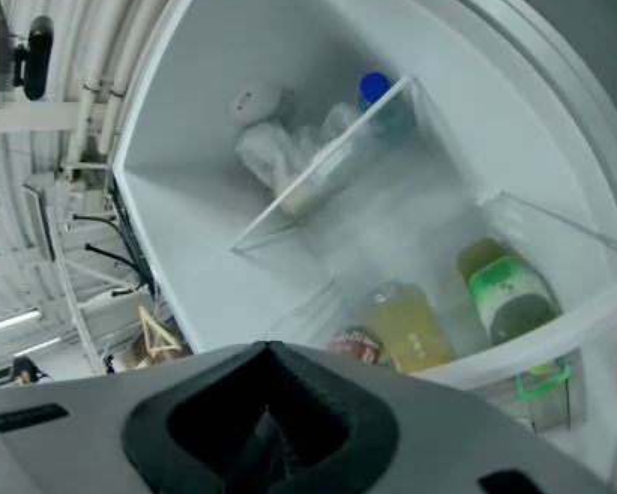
What's the z-distance of the surface at (415, 206) from the camera? (in m) A rough figure will do.
Answer:
0.50
how far away is the surface at (237, 65) from the camera in this shot
(in m) A rough figure will do.
Answer:
0.28
Give me the range from the camera to the surface at (470, 158). (in m) A rough figure will do.
Answer:
0.27
Need depth of the surface at (215, 20) from the camera. (in m) A rough figure will do.
Answer:
0.19
camera to the surface at (242, 30) distance pls
(in m) A rough figure will do.
Answer:
0.23
Report the point-to-point distance between the surface at (215, 20) and the surface at (470, 158). (in m) A rough figure will do.
Answer:
0.39
